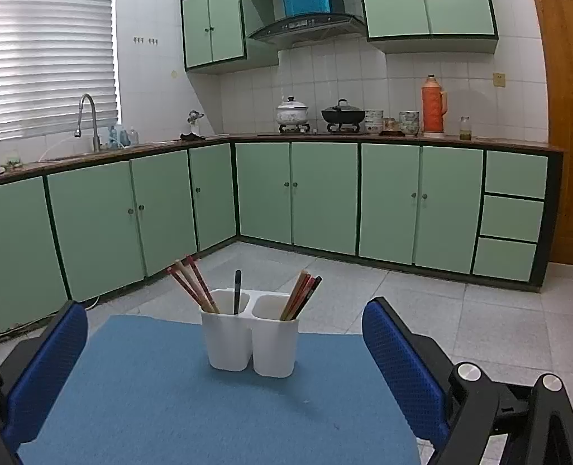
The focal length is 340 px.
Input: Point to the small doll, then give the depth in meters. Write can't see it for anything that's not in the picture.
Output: can't see it
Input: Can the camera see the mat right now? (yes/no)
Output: yes
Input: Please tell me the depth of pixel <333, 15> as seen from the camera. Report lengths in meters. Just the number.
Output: 1.79
